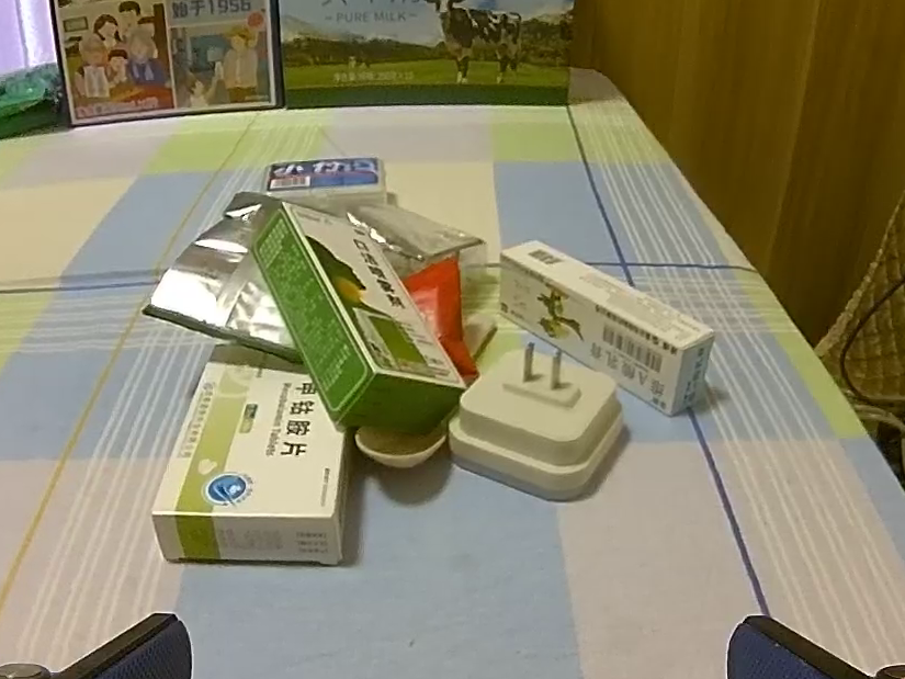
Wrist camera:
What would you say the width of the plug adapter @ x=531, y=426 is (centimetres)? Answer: 6.5 centimeters
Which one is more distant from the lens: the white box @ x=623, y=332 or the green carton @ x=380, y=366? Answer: The white box
